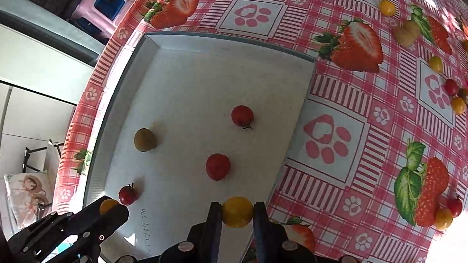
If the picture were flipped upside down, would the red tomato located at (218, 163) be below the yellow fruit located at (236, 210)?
yes
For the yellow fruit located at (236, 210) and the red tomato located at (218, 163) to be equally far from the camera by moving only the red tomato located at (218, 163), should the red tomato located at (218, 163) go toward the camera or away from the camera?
toward the camera
